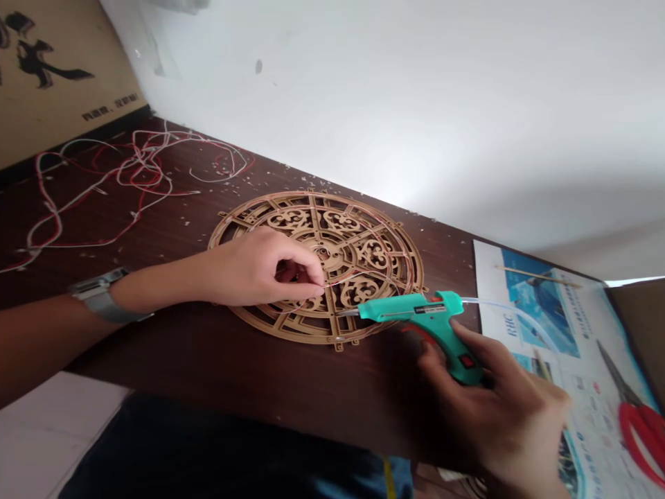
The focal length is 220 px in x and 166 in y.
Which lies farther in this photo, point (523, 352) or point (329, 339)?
point (523, 352)

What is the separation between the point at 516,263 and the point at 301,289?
0.419 m

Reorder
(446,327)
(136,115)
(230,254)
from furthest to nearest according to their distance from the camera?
(136,115) → (446,327) → (230,254)

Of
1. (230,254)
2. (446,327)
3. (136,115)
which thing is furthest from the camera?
(136,115)

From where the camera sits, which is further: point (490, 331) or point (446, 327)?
point (490, 331)

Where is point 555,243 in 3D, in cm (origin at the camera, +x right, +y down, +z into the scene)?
(41.2, -1.5, 47.0)

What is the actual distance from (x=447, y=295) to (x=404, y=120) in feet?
1.275

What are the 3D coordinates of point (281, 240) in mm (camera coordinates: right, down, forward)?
(-43, -10, 181)

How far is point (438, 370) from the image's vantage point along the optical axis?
20.7 centimetres

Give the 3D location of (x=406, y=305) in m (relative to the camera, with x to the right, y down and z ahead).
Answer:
(0.074, 0.075, 0.235)

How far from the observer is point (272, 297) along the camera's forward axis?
179 mm

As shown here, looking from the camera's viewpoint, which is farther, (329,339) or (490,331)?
(490,331)

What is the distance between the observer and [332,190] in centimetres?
36.1

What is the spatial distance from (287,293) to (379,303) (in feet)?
0.339

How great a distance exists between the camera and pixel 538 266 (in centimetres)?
45.6

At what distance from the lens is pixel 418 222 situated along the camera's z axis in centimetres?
39.8

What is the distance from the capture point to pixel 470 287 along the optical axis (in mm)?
358

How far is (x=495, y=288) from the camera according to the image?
0.377m

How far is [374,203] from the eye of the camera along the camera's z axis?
1.259 feet

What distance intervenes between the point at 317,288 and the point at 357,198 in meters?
0.229

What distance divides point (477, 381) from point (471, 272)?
0.212 metres

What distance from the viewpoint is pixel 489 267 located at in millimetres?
394

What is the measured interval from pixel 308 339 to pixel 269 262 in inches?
4.80
